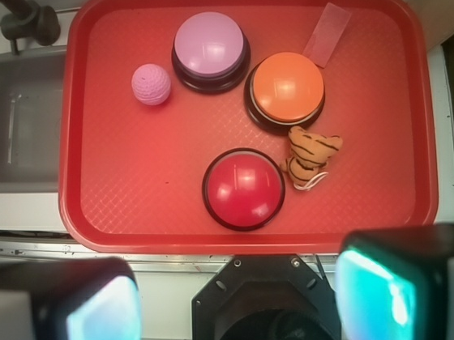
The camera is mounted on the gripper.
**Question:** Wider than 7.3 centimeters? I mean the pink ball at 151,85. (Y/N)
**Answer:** N

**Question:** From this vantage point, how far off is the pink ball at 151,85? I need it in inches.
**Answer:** 10.4 inches

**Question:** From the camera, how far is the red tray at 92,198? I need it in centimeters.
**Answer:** 28.7 centimeters

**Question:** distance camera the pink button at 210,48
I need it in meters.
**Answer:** 0.263 meters

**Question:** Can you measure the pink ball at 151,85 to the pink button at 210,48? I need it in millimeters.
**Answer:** 70 millimeters

